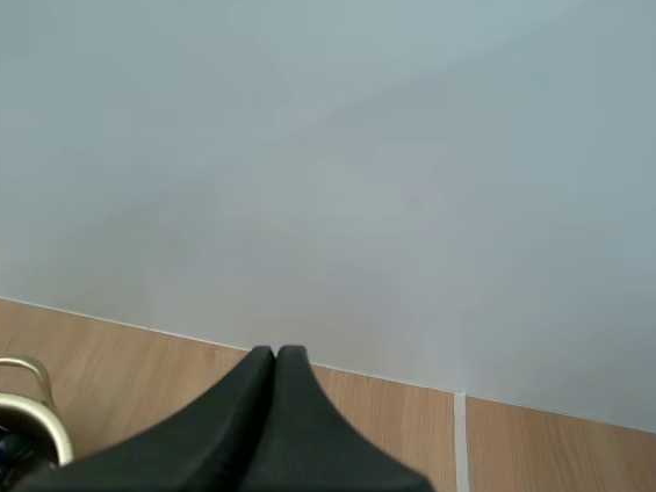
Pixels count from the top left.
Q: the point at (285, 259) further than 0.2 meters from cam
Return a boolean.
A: True
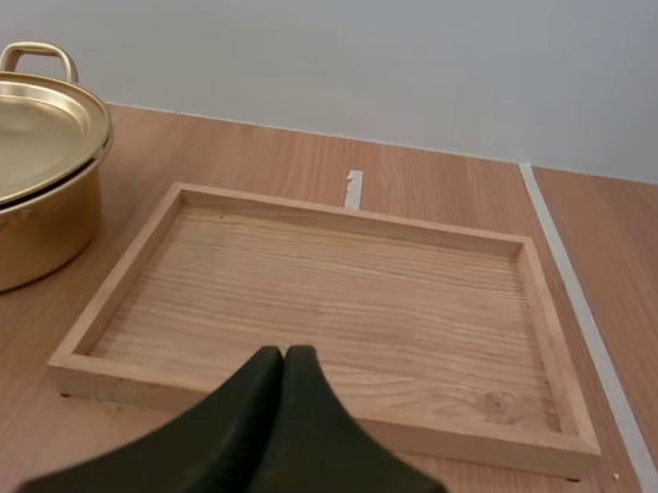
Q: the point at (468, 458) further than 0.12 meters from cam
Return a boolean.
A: True
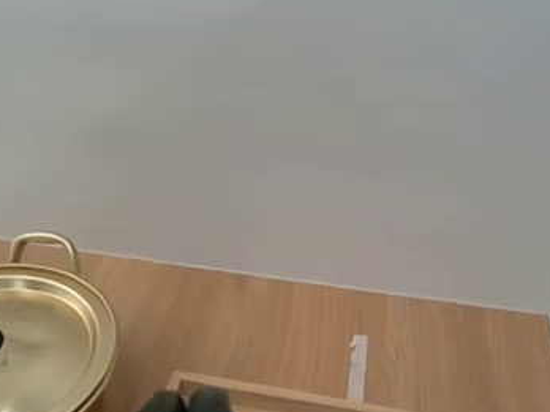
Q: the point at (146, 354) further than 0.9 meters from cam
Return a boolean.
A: False
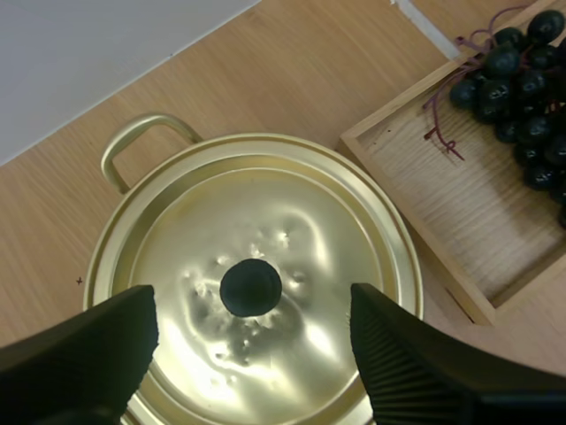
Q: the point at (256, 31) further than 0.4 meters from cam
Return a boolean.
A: False
